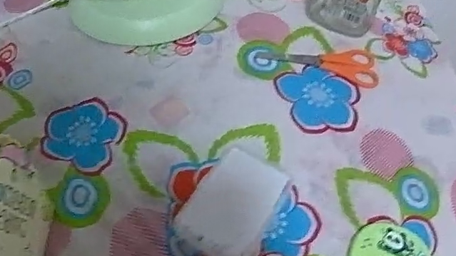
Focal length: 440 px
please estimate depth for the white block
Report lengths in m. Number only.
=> 0.304
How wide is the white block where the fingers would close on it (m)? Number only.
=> 0.058
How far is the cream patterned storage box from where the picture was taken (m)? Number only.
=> 0.249
